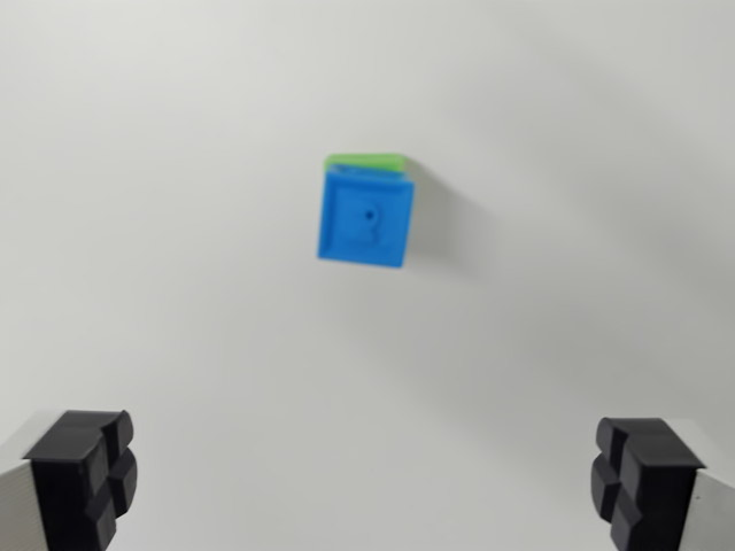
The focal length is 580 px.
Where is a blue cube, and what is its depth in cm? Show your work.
Position in the image: (365, 211)
Opposite edges: (322, 210), (409, 221)
Span in pixels = sqrt((409 - 322)**2 + (221 - 210)**2) = 88 px
Actual span ~ 5.2 cm
Distance = focal length * actual span / span in pixels = 580 * 5.2 / 88 = 34.3 cm
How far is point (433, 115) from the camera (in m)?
0.43
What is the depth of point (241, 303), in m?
0.47
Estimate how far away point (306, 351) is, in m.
0.48
